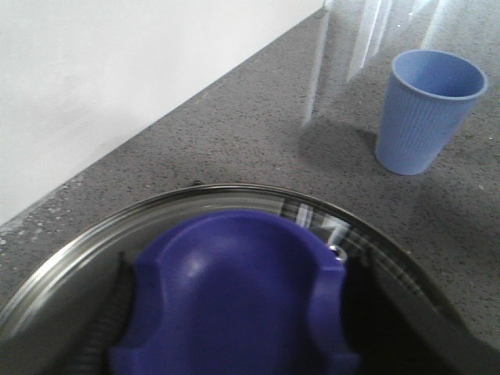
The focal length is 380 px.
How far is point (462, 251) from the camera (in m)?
0.343
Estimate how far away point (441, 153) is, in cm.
42.9
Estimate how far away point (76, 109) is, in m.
0.341
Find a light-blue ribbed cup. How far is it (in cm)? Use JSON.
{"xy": [434, 87], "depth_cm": 38.1}
